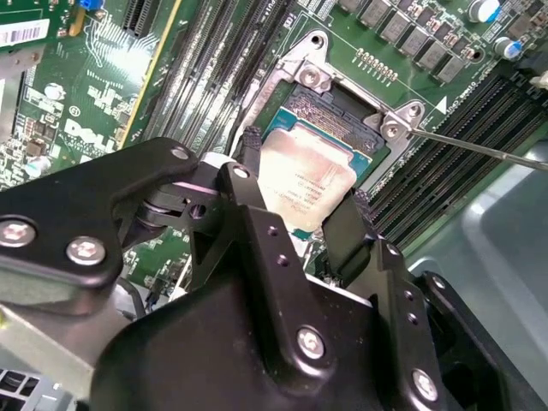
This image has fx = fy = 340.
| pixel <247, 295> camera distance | 3 inches. |
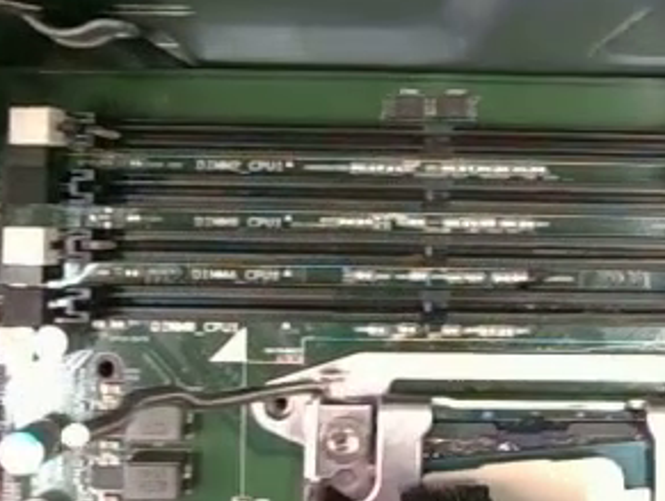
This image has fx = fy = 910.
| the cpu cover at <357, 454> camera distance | 7 inches. |
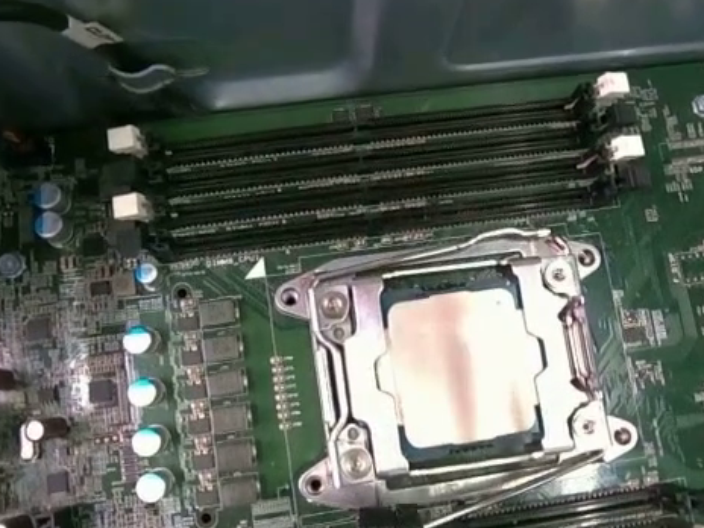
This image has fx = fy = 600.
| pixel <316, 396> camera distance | 7 inches. |
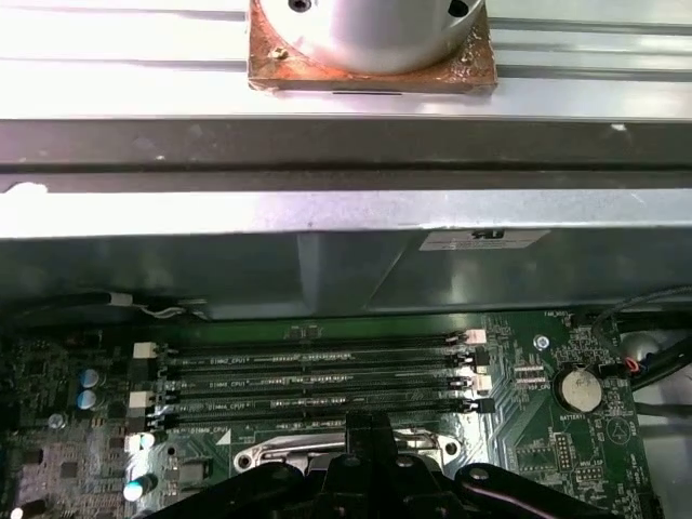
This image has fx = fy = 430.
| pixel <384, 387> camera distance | 8 inches. |
